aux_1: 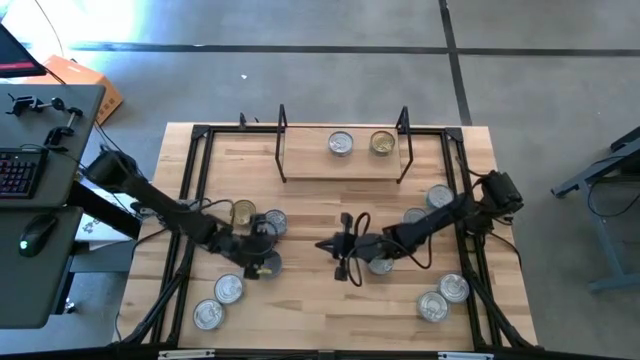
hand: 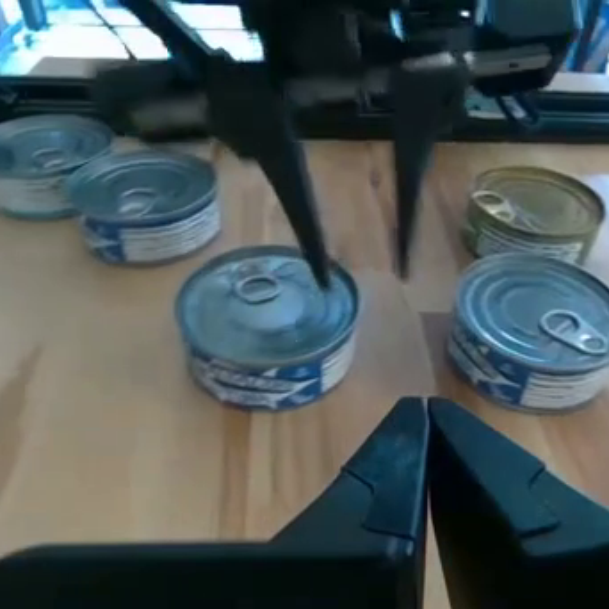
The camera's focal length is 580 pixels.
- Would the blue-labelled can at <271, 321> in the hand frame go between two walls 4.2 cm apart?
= no
